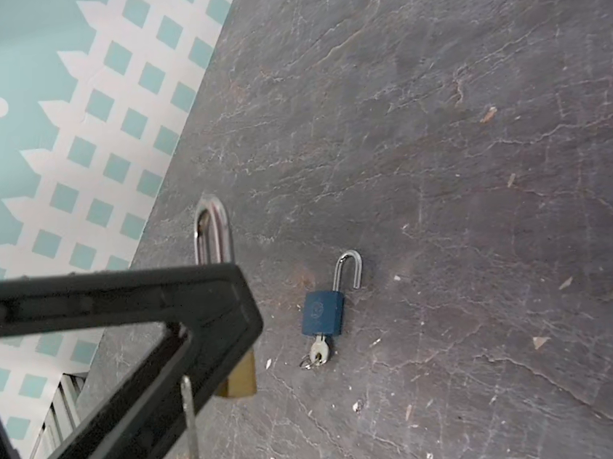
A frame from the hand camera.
Along the camera's viewing axis, the spot at (40, 314) is 0.079 m out.
The spot at (553, 436) lies at a distance from the spot at (40, 314) of about 0.198 m.
Between the spot at (553, 436) and the spot at (503, 69), the lens is nearest to the spot at (553, 436).
